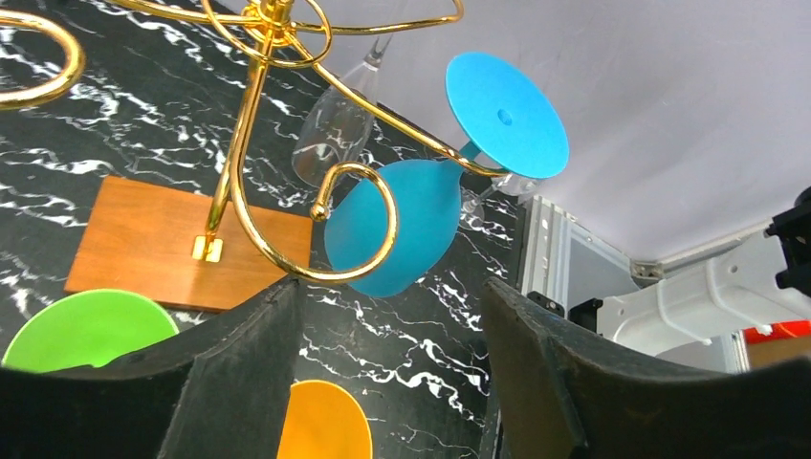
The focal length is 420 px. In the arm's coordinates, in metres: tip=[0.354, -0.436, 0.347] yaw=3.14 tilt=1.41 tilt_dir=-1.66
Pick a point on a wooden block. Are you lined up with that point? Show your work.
Wooden block: pixel (147, 217)
Spot straight below the gripper: (242, 395)
Error right in the image ≈ -0.123 m
Error up in the image ≈ 0.155 m
Image right, in the arm's axes = (cos(yaw), sin(yaw)) = (cos(3.14), sin(3.14)) = (-1.000, 0.002)
Image up, in the arm's axes = (-sin(yaw), cos(yaw)) = (-0.002, -1.000)
Move = error right × image right + error up × image up = -0.123 × (-1.000, 0.002) + 0.155 × (-0.002, -1.000) = (0.123, -0.155) m
Goal = tip + move = (0.354, -0.436) + (0.123, -0.155) = (0.477, -0.591) m
Length of the move = √(0.123² + (-0.155)²) = 0.198 m
Lined up (within 0.02 m)? 0.198 ≥ 0.02, so no
